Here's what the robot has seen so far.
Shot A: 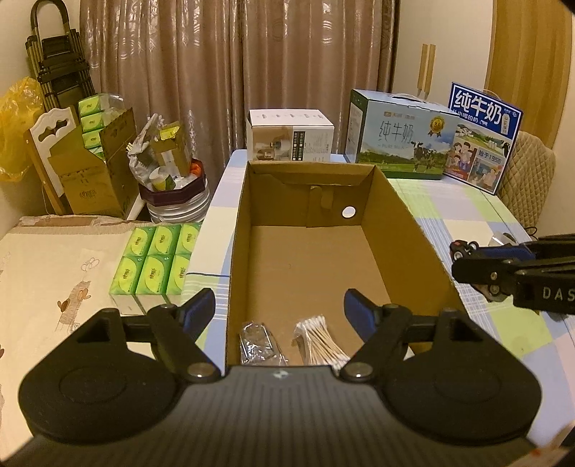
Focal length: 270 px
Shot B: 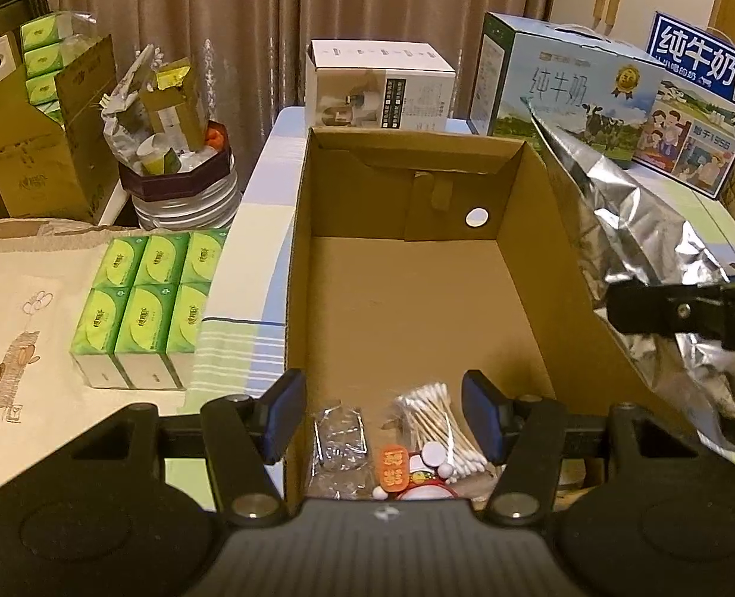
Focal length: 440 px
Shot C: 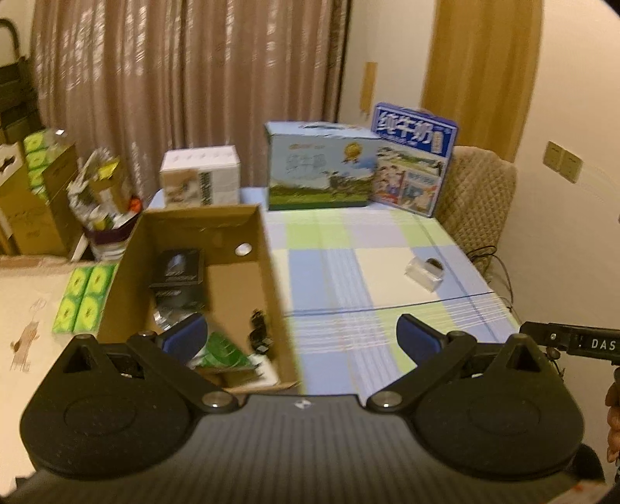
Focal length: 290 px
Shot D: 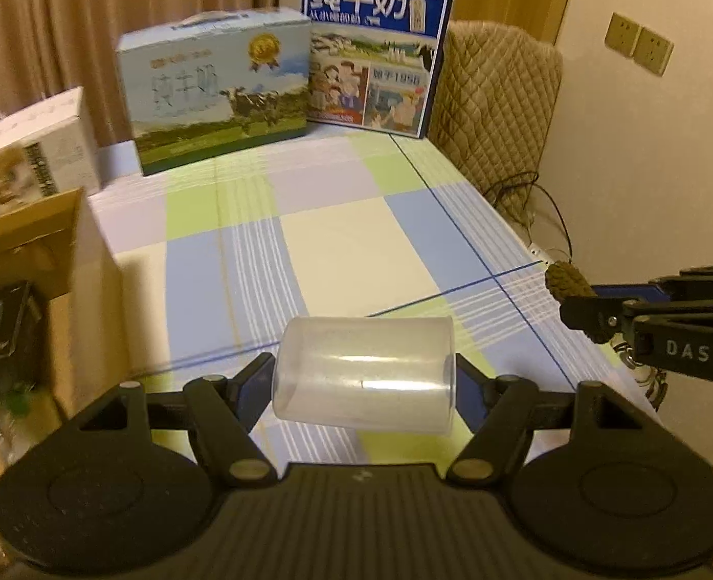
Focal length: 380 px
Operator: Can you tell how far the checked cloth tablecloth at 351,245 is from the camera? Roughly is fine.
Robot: Approx. 45 centimeters.
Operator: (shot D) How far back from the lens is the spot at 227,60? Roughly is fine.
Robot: Approx. 43 centimeters.
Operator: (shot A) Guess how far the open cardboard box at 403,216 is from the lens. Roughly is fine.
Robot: Approx. 33 centimeters.
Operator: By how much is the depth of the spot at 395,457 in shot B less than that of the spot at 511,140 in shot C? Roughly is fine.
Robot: 57 centimeters.
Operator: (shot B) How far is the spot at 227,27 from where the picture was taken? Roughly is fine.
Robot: Approx. 127 centimeters.
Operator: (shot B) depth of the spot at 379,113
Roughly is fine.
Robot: Approx. 54 centimeters.
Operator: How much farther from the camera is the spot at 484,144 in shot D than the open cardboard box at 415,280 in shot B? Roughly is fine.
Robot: 38 centimeters.
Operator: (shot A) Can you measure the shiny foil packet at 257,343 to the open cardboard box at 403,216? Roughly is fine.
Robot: Approx. 24 centimeters.
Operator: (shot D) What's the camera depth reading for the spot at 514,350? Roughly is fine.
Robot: Approx. 38 centimeters.
